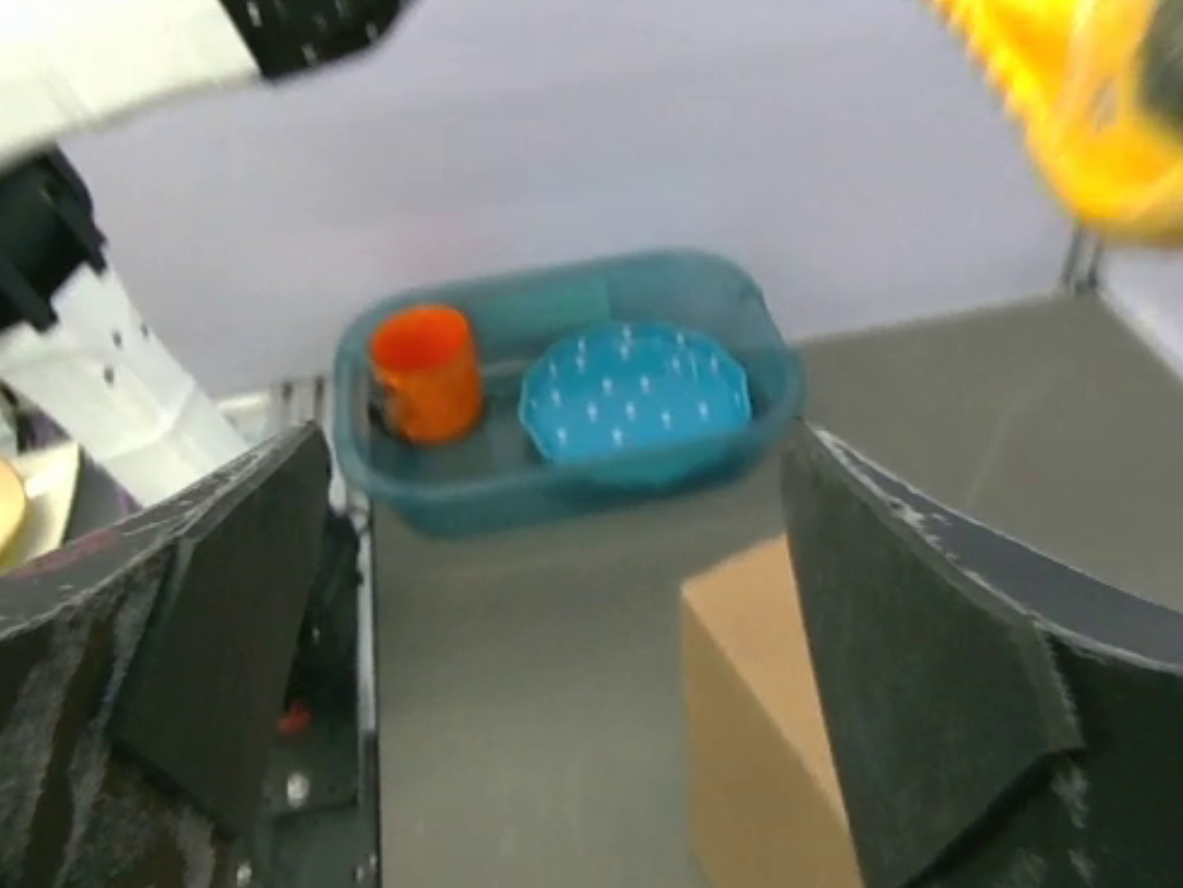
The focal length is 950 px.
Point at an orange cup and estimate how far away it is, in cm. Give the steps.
Position in the image: (424, 344)
Opposite edges: (415, 309), (437, 440)
Size in pixels = √((437 − 415)² + (440 − 309)²) = 133 px
Physical size ≈ 11.4 cm
Depth = focal length × physical size ÷ size in pixels = 950 × 11.4 ÷ 133 = 81.4 cm
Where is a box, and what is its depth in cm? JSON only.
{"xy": [768, 821], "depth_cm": 38.2}
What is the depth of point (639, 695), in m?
0.630
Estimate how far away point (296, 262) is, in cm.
82.5
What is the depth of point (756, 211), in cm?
87.0
